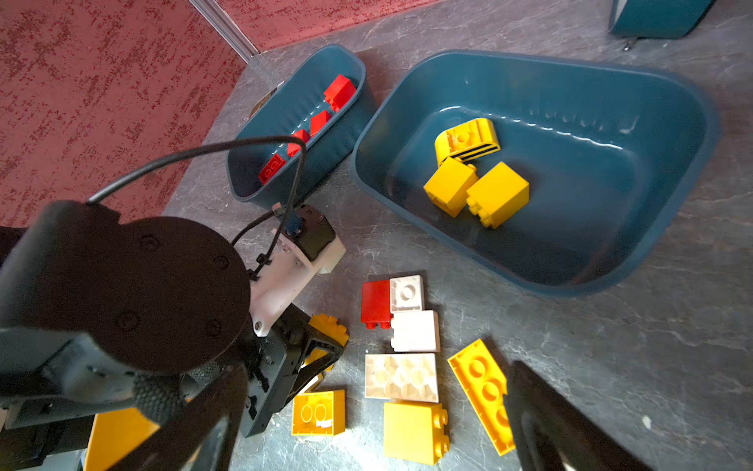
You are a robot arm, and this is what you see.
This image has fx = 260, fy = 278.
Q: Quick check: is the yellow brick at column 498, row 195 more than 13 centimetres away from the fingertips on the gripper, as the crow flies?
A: Yes
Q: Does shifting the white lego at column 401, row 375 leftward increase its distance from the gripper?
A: No
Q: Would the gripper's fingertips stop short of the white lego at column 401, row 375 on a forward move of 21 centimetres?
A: No
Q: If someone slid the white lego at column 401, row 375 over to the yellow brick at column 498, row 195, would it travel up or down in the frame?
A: Up
